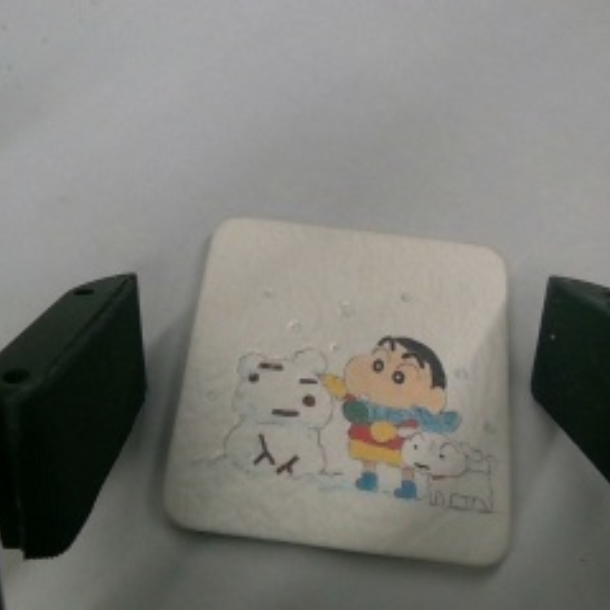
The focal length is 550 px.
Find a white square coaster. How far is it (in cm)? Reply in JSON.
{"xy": [339, 451], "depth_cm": 9.7}
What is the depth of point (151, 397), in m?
0.101
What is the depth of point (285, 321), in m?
0.105
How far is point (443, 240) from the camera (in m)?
0.112
